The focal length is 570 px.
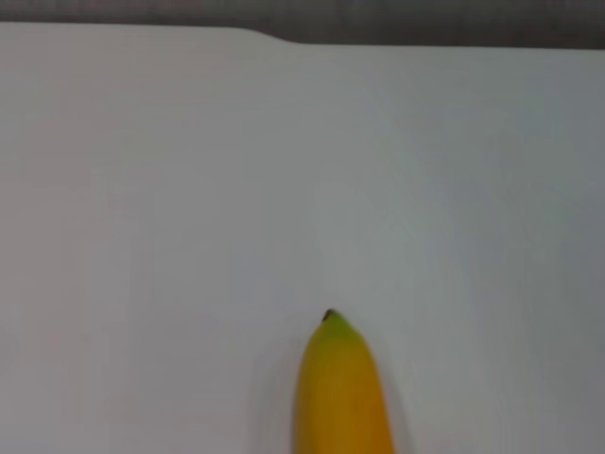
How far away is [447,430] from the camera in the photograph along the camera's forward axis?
0.811ft

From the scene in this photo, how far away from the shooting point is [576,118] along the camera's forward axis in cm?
43.6

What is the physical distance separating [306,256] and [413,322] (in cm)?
6.6

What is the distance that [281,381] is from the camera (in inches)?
10.09

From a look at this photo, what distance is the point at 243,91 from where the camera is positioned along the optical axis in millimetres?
422

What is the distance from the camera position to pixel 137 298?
0.922 feet

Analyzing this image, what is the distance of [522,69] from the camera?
0.479 metres

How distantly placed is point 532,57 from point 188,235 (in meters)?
0.348

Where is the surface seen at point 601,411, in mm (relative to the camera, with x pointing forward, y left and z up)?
(261, -137, -82)

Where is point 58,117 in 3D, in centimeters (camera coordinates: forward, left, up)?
(37.8, 15.5, 7.3)

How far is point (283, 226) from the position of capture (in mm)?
326

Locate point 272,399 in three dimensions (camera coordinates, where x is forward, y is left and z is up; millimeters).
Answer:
(250, 10, -74)

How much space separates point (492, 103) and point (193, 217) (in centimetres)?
25.3

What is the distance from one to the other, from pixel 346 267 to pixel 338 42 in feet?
0.930

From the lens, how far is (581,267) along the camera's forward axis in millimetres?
326

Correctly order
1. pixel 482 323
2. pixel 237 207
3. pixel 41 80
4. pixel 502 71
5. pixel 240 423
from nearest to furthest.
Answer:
pixel 240 423 → pixel 482 323 → pixel 237 207 → pixel 41 80 → pixel 502 71

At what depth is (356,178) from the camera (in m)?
0.363

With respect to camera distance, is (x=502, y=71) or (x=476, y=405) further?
(x=502, y=71)

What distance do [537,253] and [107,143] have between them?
0.267 meters

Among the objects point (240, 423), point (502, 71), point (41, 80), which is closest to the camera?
point (240, 423)

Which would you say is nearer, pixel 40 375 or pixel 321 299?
pixel 40 375

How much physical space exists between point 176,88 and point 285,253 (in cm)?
17.5

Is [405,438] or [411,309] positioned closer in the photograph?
[405,438]
